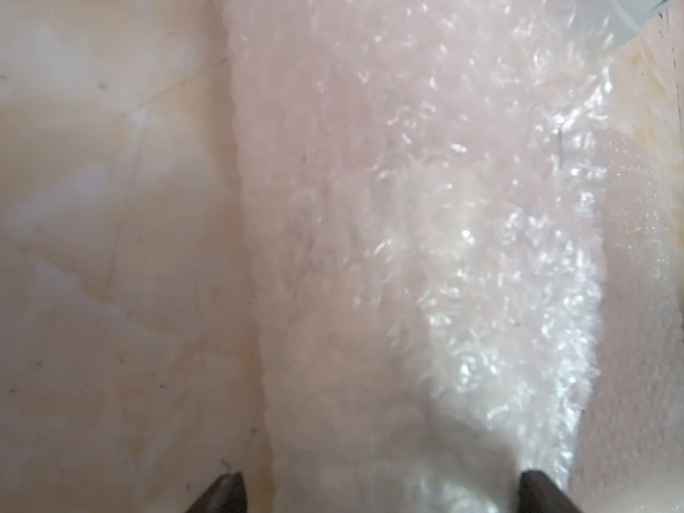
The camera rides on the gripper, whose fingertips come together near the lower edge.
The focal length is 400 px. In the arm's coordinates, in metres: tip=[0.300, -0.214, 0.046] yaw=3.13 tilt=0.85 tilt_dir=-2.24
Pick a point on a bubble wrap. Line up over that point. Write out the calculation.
Bubble wrap: pixel (420, 80)
Where the gripper would land: (377, 494)
Gap right in the picture ≈ -0.002 m
Gap up in the picture ≈ 0.088 m
Picture right, in the arm's axes = (cos(yaw), sin(yaw)) = (cos(3.13), sin(3.13)) = (-1.000, 0.012)
Picture up, in the arm's axes = (-sin(yaw), cos(yaw)) = (-0.012, -1.000)
Move = gap right · picture right + gap up · picture up = -0.002 · (-1.000, 0.012) + 0.088 · (-0.012, -1.000) = (0.001, -0.088) m
Target = tip + move = (0.300, -0.214) + (0.001, -0.088) = (0.301, -0.302) m
Length of the move = √(0.001² + (-0.088)²) = 0.088 m
Lined up to begin with (within 0.02 m)? 0.088 ≥ 0.02, so no
